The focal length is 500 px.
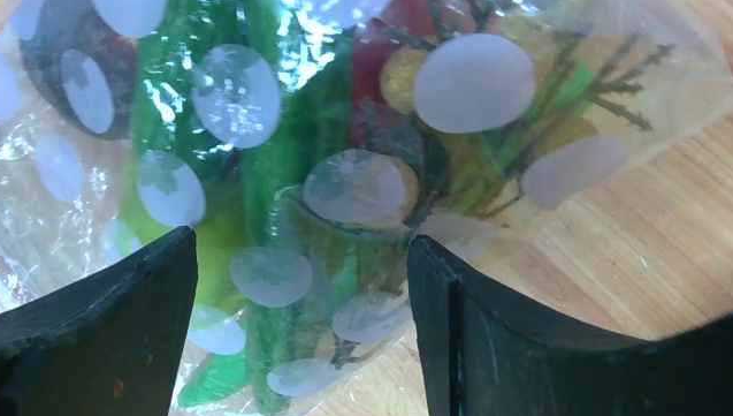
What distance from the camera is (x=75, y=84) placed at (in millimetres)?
140

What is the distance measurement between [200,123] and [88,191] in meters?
0.07

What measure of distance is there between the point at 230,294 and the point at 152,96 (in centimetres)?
6.7

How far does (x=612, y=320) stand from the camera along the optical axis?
21.2 cm

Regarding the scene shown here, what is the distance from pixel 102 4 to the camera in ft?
0.39

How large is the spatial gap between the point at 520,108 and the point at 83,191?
0.471ft

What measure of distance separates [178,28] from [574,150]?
0.10 m

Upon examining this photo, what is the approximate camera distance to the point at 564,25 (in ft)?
0.35

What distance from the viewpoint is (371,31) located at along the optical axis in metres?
0.10

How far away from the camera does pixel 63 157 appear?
160mm

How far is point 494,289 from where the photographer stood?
0.327ft

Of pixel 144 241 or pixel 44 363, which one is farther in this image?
pixel 144 241

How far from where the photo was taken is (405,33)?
4.13 inches

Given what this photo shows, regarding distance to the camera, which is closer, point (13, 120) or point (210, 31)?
point (210, 31)

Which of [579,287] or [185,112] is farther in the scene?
[579,287]

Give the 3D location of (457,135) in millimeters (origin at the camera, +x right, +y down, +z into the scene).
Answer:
(21, -17, 119)

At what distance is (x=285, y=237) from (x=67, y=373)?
72 mm

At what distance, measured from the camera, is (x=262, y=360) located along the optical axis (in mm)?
177

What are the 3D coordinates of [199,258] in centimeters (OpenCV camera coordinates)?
(-5.2, 1.6, 15.1)

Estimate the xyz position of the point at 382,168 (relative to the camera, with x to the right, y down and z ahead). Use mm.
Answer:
(4, -10, 125)

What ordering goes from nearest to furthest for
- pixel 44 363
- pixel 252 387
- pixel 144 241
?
pixel 44 363 → pixel 144 241 → pixel 252 387

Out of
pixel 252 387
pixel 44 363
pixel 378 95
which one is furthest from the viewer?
pixel 252 387
